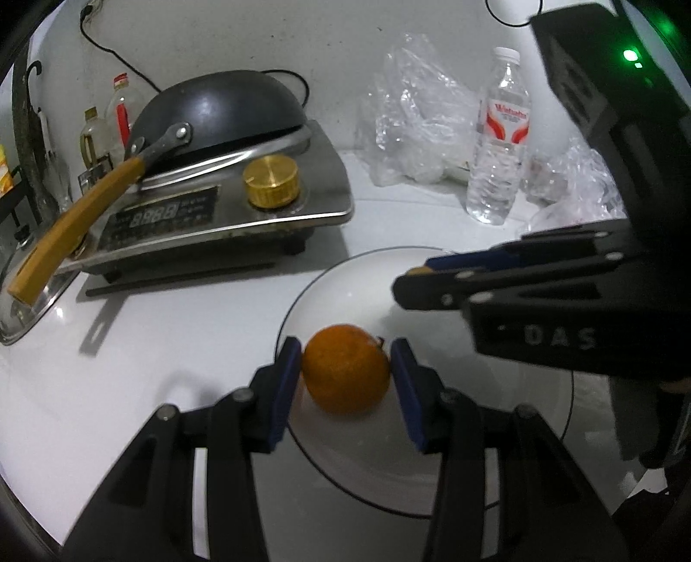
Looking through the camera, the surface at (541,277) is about 7cm away.
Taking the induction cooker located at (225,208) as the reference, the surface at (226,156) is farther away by 4cm.
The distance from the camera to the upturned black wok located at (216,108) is 24cm.
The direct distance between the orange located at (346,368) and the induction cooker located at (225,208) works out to 15cm.
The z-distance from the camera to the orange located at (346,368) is 10cm.
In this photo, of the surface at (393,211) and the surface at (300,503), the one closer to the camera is the surface at (300,503).
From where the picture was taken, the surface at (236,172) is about 21cm away.
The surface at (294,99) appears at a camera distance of 35cm.
